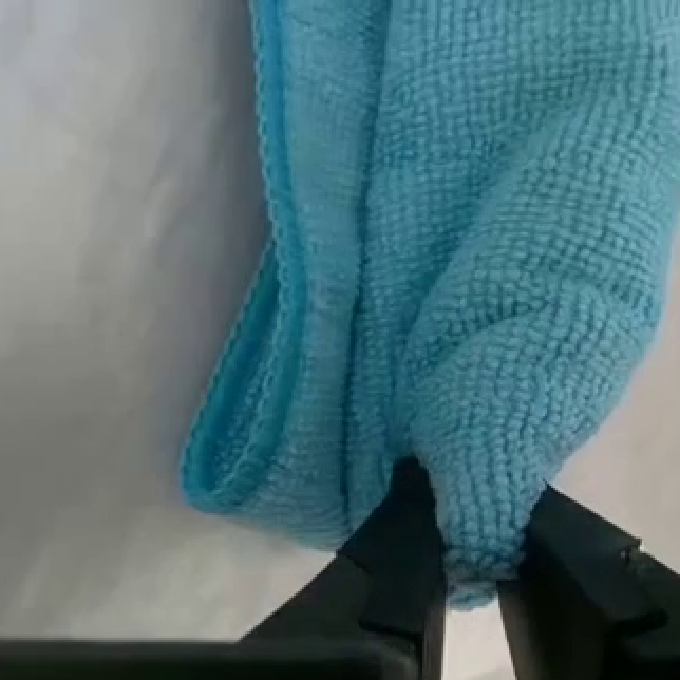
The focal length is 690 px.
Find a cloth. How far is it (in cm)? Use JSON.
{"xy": [471, 554], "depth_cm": 8.4}
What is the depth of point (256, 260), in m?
0.117
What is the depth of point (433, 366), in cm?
10.3
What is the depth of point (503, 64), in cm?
11.2
